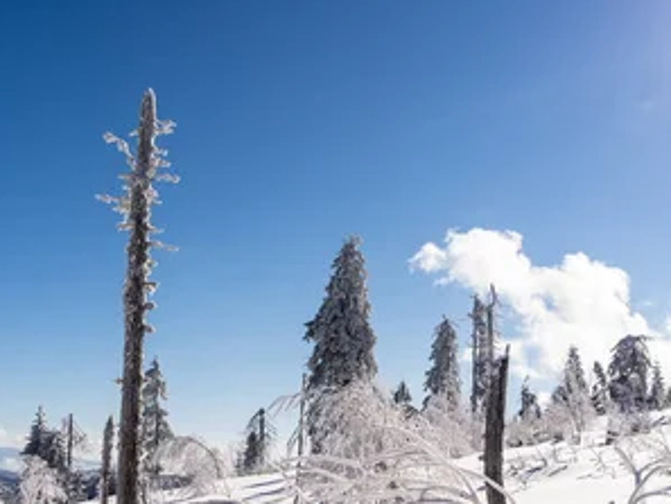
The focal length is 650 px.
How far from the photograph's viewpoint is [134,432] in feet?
42.0

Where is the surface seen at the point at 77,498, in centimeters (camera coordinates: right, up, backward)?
(-2260, -2165, -5280)

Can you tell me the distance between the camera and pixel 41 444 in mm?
52517

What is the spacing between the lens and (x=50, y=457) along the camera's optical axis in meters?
52.5

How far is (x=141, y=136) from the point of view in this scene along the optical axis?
14946 mm

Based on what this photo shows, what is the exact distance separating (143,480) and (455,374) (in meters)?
40.4

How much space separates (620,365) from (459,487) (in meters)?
62.1

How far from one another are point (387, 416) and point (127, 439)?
19.6 ft

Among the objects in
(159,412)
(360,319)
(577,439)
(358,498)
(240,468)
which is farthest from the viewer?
(240,468)

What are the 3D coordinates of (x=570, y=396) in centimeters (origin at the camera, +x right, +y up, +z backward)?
(1505, -963, -4431)

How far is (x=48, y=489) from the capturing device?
4259 centimetres

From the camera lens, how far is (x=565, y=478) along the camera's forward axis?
23820 mm

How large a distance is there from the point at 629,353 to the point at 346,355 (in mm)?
39214

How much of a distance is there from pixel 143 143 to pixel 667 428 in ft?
107

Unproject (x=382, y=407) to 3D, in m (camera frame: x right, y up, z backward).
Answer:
(1.08, -3.75, -15.50)

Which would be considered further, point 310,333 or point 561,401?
point 561,401

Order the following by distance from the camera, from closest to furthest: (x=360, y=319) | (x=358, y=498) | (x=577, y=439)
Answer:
1. (x=358, y=498)
2. (x=360, y=319)
3. (x=577, y=439)

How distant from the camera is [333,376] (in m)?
27.8

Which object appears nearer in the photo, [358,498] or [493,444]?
[358,498]

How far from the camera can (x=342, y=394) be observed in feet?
48.9

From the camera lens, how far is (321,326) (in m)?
29.0

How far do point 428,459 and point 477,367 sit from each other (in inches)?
1963
